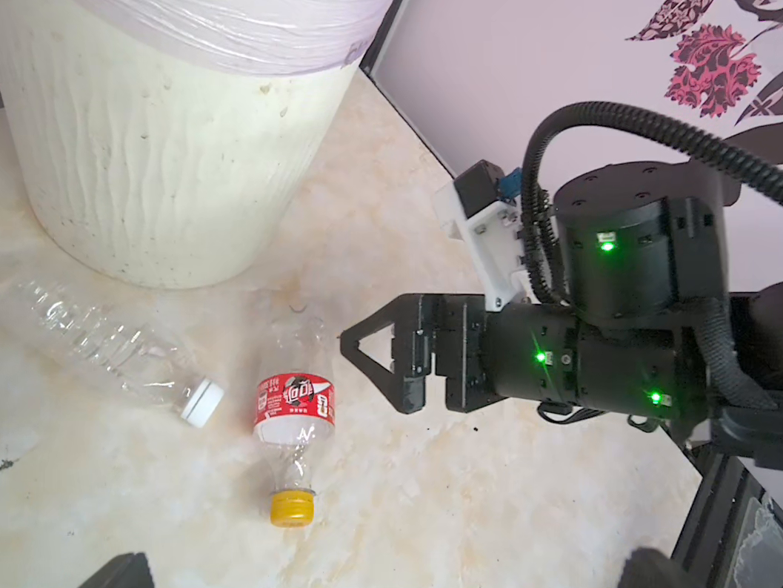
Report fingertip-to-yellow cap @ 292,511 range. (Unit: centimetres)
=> 26.7 centimetres
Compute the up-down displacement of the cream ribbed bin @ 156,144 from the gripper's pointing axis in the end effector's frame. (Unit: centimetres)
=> up 3.2 centimetres
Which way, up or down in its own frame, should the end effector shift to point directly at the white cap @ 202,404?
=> down
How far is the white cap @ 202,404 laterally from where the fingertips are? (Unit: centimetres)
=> left 12.8 centimetres
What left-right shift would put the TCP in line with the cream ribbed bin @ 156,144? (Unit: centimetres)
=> left 13.1 centimetres
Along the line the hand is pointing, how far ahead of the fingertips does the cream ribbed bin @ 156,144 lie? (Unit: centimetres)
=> 24.4 centimetres
